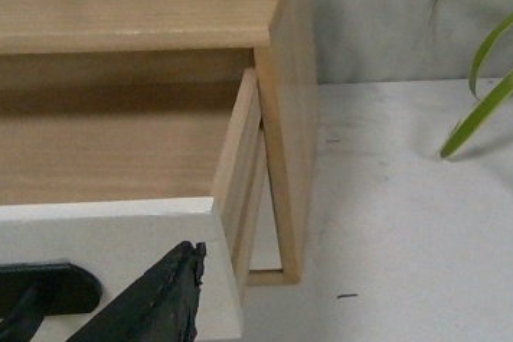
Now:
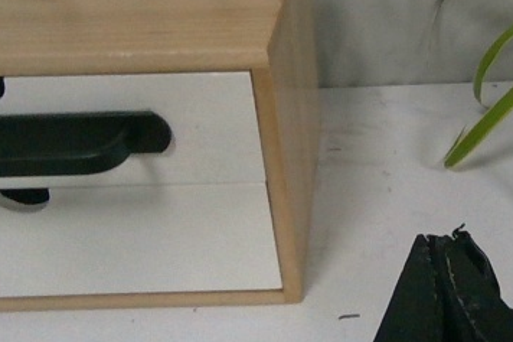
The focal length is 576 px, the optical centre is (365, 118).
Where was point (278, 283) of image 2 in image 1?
[278, 264]
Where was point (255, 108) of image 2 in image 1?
[257, 86]
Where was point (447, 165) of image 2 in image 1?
[443, 155]
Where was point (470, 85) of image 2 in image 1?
[465, 80]
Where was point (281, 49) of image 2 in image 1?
[281, 32]
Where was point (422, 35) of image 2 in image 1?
[419, 31]
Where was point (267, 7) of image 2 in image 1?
out of view
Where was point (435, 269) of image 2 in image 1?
on the gripper
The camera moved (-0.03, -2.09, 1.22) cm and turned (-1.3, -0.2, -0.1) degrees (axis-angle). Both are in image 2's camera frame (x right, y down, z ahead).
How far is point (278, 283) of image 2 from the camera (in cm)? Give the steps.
Same point in image 1: (278, 264)
Lens distortion: small
Corrected for the turn = (278, 264) rotated by (1.3, 0.2, 0.1) degrees = (280, 250)
Parallax in y = 250 - 283 = -33 px
Pixels from centre = 250 - 118 = 132 px
Depth = (focal length * move down - pixels from centre * move ahead) / parallax = (576 * (-2.09) - 132 * 1.22) / (-33) = (-1203.84 - 161.04) / (-33) = -1364.88 / (-33) = 41.4 cm
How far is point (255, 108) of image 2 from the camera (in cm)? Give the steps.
Same point in image 1: (257, 86)
Lens distortion: small
Corrected for the turn = (257, 86) rotated by (1.3, 0.2, 0.1) degrees = (259, 73)
Parallax in y = 73 - 108 = -35 px
Pixels from centre = 73 - 118 = -45 px
Depth = (focal length * move down - pixels from centre * move ahead) / parallax = (576 * (-2.09) - (-45) * 1.22) / (-35) = (-1203.84 - (-54.9)) / (-35) = -1148.94 / (-35) = 32.8 cm
